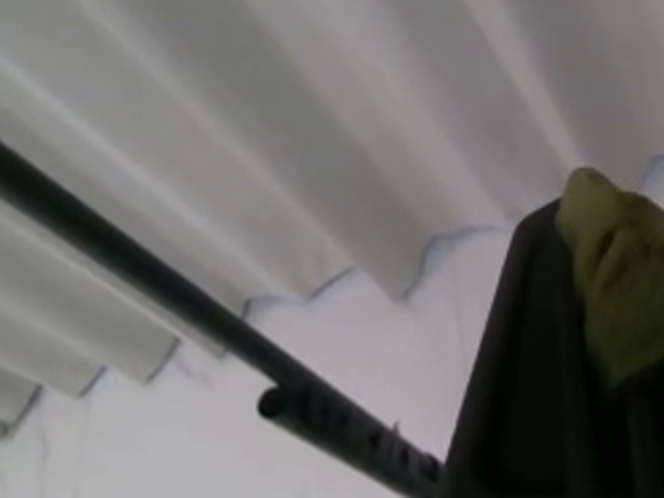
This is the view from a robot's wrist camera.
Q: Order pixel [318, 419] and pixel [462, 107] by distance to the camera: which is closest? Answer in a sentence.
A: I'd say pixel [318, 419].
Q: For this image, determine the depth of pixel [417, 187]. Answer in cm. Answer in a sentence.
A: I'd estimate 144 centimeters.
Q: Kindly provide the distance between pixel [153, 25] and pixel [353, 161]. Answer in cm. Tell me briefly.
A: Around 39 centimeters, point to point.
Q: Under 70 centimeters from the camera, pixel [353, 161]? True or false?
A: False
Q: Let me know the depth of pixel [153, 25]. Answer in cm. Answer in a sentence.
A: I'd say 110 centimeters.
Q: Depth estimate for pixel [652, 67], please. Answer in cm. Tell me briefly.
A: Depth: 123 centimeters.
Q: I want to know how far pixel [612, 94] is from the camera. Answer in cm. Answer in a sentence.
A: I'd estimate 125 centimeters.
